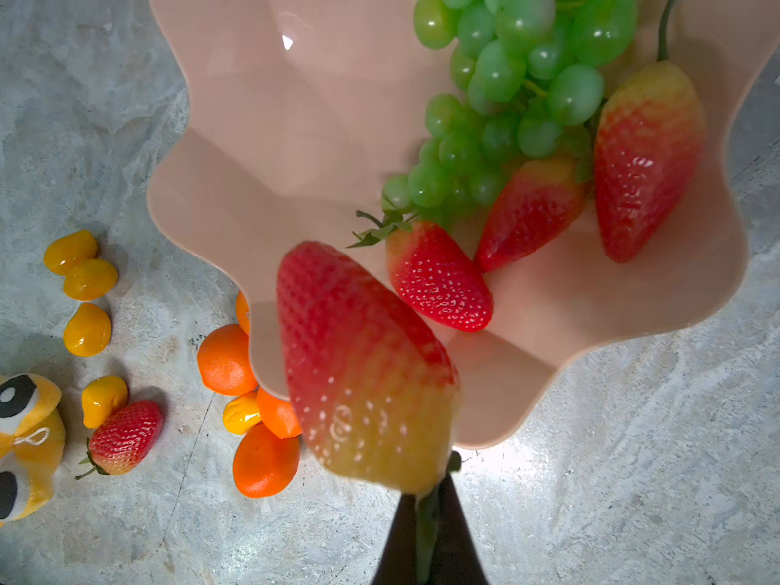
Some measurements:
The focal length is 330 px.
In standard image coordinates, is the x value of the red strawberry seen at x=122, y=440 less than half the image width? Yes
With the camera turning leftward, would whatever is at the centre of the current view leave the shot later or earlier than the red strawberry seen at x=122, y=440? Earlier
